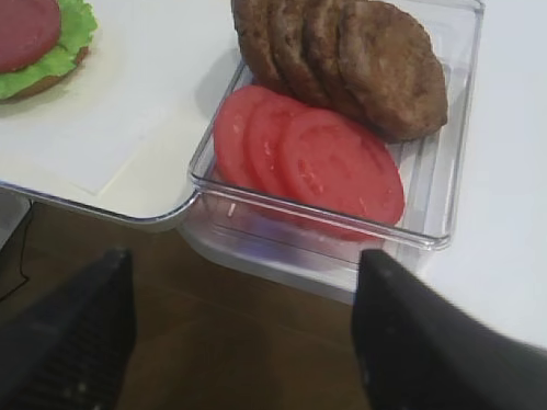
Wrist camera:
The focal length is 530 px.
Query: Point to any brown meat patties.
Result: 353,53
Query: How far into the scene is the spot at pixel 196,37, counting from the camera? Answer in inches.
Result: 15.6 inches.
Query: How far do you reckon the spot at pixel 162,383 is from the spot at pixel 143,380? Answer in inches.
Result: 1.5 inches.
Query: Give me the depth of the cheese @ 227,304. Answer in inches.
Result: I don't see the cheese anywhere in the frame.
